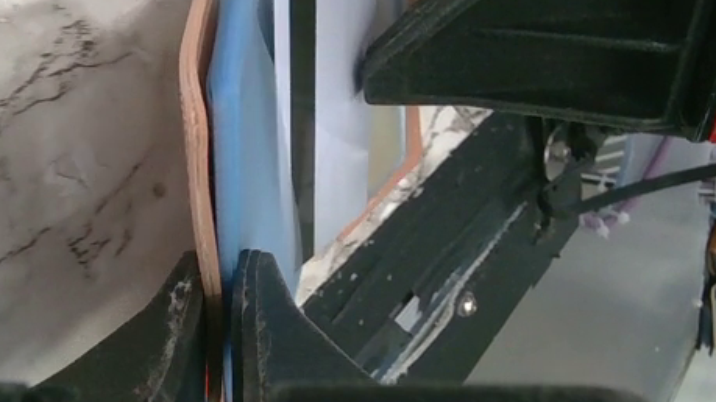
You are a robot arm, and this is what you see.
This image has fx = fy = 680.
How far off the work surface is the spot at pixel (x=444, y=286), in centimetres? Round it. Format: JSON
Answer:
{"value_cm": 0}
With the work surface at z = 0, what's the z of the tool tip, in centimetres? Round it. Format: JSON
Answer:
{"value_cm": 3}
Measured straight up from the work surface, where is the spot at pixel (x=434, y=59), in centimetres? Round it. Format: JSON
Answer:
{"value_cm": 4}
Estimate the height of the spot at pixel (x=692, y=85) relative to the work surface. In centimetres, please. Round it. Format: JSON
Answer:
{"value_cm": 10}
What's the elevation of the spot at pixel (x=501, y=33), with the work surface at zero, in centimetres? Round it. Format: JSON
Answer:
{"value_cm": 5}
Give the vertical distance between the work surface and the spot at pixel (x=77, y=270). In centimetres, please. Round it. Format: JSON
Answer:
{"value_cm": 0}
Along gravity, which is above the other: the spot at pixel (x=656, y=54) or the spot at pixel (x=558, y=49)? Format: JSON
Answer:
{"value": "spot at pixel (x=656, y=54)"}
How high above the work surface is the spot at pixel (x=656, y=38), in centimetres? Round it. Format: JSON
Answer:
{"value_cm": 9}
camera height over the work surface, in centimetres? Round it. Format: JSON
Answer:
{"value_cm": 14}
